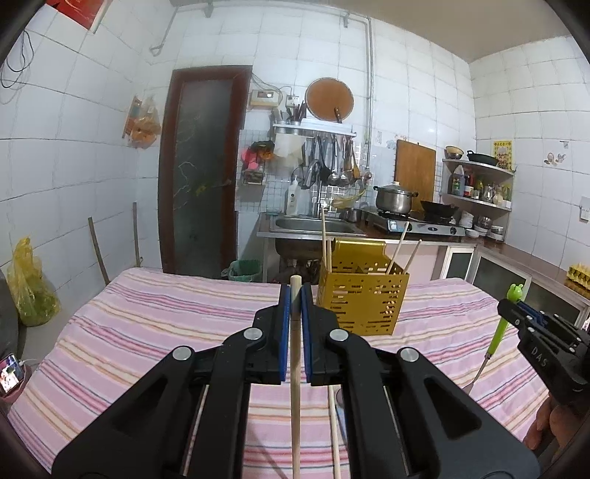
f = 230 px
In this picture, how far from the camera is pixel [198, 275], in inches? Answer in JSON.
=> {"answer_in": 68.4}
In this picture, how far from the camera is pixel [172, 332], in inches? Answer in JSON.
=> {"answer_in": 12.8}
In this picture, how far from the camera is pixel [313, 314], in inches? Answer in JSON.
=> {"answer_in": 3.7}
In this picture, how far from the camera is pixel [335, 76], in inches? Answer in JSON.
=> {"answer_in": 56.6}
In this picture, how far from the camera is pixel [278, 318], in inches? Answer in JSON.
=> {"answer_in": 3.5}
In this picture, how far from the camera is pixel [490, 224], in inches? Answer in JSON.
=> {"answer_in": 58.8}
